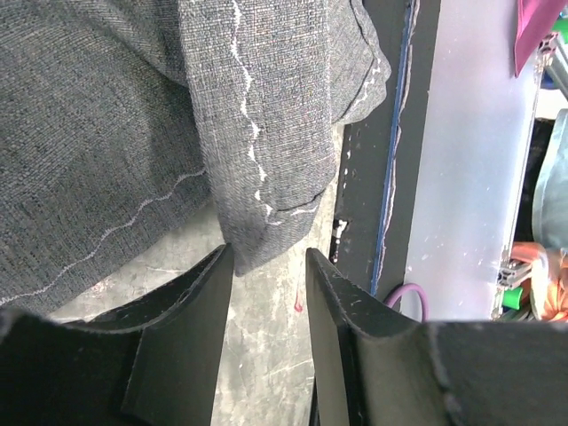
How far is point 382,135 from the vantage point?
11.79 inches

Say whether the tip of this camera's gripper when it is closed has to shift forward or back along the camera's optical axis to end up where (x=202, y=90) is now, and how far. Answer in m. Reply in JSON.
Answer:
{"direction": "back", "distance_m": 0.020}

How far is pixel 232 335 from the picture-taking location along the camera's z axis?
0.222 m

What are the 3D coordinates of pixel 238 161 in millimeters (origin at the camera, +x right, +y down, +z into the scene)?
(-19, -23, 145)

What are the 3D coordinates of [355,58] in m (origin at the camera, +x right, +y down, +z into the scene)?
(0.050, -0.107, 0.236)

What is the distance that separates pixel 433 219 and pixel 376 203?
125 millimetres

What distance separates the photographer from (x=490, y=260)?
592 millimetres

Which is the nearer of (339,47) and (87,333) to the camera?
(87,333)

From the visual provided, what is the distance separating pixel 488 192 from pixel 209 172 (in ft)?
1.680

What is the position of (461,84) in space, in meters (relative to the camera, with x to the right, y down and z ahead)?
(0.205, -0.150, 0.395)

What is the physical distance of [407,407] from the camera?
0.038 meters

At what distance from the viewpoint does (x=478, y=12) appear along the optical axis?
15.65 inches

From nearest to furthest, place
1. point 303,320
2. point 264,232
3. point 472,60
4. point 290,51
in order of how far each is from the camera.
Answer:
point 290,51
point 264,232
point 303,320
point 472,60

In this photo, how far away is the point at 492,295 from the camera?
0.639 meters

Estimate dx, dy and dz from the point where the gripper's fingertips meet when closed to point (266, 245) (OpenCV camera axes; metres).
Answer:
(-0.002, -0.003, 0.022)

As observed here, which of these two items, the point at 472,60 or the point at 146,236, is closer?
the point at 146,236

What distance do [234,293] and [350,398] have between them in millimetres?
163

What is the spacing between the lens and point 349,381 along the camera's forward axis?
5.5 centimetres

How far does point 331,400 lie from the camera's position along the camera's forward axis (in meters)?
0.074

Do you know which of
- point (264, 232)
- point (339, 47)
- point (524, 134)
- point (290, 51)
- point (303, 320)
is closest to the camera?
point (290, 51)

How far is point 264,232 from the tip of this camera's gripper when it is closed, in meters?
0.020

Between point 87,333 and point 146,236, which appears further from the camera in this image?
point 146,236

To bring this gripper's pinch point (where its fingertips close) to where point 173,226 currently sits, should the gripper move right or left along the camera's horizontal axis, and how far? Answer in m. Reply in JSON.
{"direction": "left", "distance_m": 0.051}

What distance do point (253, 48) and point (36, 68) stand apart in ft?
0.261

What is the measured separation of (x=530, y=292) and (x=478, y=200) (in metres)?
0.388

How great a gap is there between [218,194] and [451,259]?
40.2 cm

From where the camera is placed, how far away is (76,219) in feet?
0.471
